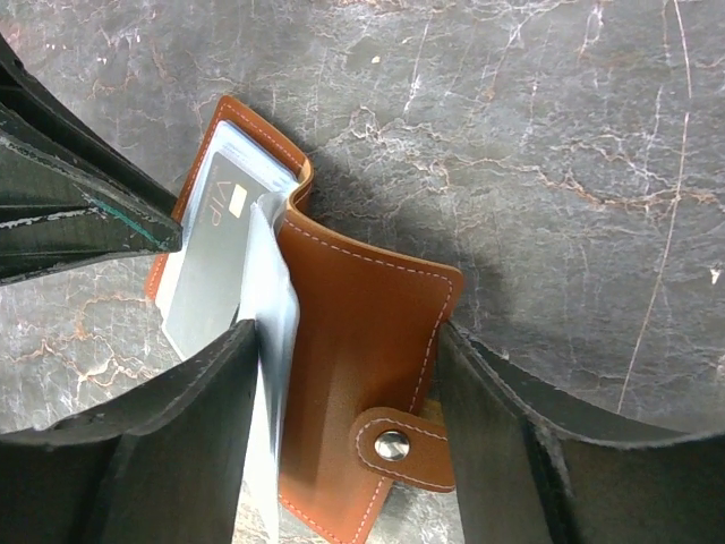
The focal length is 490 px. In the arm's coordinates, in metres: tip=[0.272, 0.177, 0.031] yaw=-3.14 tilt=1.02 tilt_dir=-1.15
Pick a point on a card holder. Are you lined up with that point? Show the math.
Card holder: at (376, 295)
Going straight down, the gripper lands at: (346, 328)
Gap right in the picture ≈ 0.014 m
Gap up in the picture ≈ 0.010 m
Picture right, in the arm's axes = (cos(yaw), sin(yaw)) = (cos(-3.14), sin(-3.14)) = (-1.000, -0.002)
Picture up, in the arm's axes = (-sin(yaw), cos(yaw)) = (0.002, -1.000)
Move = gap right · picture right + gap up · picture up = 0.014 · (-1.000, -0.002) + 0.010 · (0.002, -1.000) = (-0.014, -0.010) m
Goal = tip + move = (0.272, 0.177) + (-0.014, -0.010) = (0.258, 0.167) m
Distance to move = √((-0.014)² + (-0.010)²) = 0.017 m
Lined up (within 0.02 m)? 0.017 < 0.02, so yes
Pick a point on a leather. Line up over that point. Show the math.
Leather: at (423, 470)
Going straight down, the gripper lands at: (346, 328)
Gap right in the picture ≈ 0.025 m
Gap up in the picture ≈ -0.038 m
Picture right, in the arm's axes = (cos(yaw), sin(yaw)) = (cos(-3.14), sin(-3.14)) = (-1.000, -0.002)
Picture up, in the arm's axes = (-sin(yaw), cos(yaw)) = (0.002, -1.000)
Move = gap right · picture right + gap up · picture up = 0.025 · (-1.000, -0.002) + (-0.038) · (0.002, -1.000) = (-0.025, 0.038) m
Goal = tip + move = (0.272, 0.177) + (-0.025, 0.038) = (0.247, 0.215) m
Distance to move = √((-0.025)² + 0.038²) = 0.045 m
Lined up before moving (within 0.02 m)? 0.045 ≥ 0.02, so no
